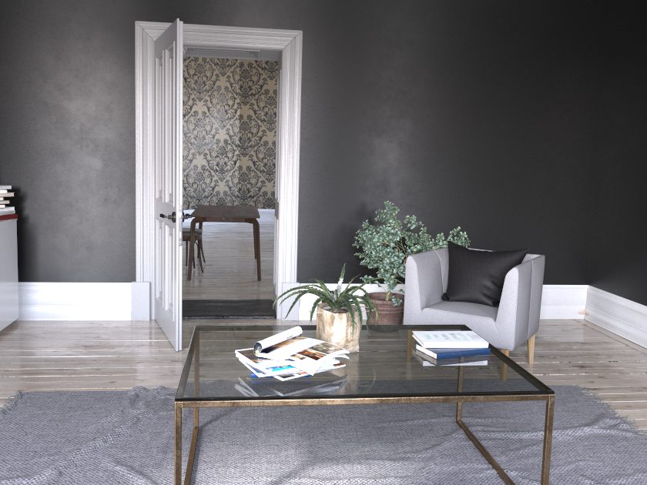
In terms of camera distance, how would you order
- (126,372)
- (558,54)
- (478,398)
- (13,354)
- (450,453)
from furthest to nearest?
(558,54)
(13,354)
(126,372)
(450,453)
(478,398)

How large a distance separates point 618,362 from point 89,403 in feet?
12.1

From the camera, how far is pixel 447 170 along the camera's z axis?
6179 mm

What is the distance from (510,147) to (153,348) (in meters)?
3.58

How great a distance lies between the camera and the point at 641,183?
5638 mm

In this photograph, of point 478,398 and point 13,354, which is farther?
point 13,354

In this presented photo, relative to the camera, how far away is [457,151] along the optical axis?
20.2 feet

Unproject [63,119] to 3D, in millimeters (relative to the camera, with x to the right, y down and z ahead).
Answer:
(-2163, -1023, 5736)

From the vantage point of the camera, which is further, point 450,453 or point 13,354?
point 13,354

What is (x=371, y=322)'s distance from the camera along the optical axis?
5511 millimetres

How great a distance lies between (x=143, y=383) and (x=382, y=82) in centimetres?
329

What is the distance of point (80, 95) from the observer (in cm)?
573

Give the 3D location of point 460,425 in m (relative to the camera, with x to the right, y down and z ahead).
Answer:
(0.75, 0.99, 3.69)

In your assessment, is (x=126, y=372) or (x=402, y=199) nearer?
(x=126, y=372)

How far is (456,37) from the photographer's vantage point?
19.8 feet

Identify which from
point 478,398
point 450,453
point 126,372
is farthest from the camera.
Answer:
point 126,372

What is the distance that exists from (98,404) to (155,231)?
2226 millimetres

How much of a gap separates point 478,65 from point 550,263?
1969 millimetres

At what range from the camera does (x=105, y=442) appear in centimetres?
340

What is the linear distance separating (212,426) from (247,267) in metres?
5.41

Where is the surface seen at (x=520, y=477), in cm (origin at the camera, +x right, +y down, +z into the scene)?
(91, 108, 312)

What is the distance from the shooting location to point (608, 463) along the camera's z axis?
3.30 meters

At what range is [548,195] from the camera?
632 centimetres
